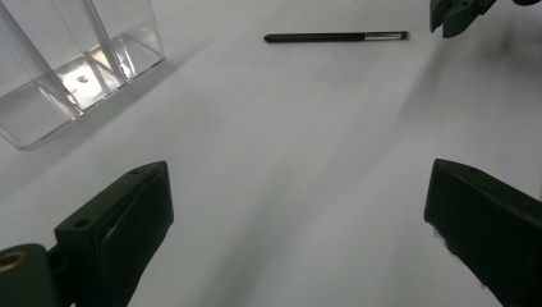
**Question:** Which would the camera see as farther away: the point at (x=407, y=129) or the point at (x=405, y=209)?
A: the point at (x=405, y=209)
B: the point at (x=407, y=129)
**Answer:** B: the point at (x=407, y=129)

**Question:** Of the point at (x=380, y=64) and the point at (x=148, y=136), which is a longer way from the camera?
A: the point at (x=380, y=64)
B: the point at (x=148, y=136)
**Answer:** A: the point at (x=380, y=64)

**Question:** Looking at this photo, is the point at (x=93, y=37) farther from the camera than the point at (x=146, y=223)?
A: No
B: Yes
**Answer:** B: Yes

**Question:** At what distance from the camera does the point at (x=311, y=178) appear?
A: 19.0 centimeters
B: 78.2 centimeters
C: 38.6 centimeters
D: 9.4 centimeters
**Answer:** A: 19.0 centimeters

**Question:** How far is the point at (x=93, y=37) located from the point at (x=146, y=223)?
A: 25.4 centimeters
B: 16.0 centimeters
**Answer:** B: 16.0 centimeters

**Question:** How distant is the point at (x=407, y=129) from the point at (x=380, y=64)?
A: 7.9 centimeters
B: 11.2 centimeters
**Answer:** A: 7.9 centimeters

